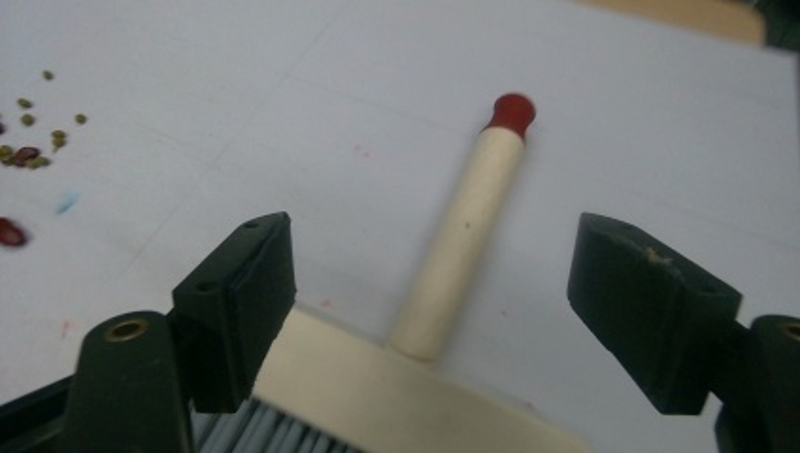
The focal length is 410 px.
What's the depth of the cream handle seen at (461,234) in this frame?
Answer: 17.8 centimeters
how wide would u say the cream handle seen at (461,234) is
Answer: 2.3 centimeters
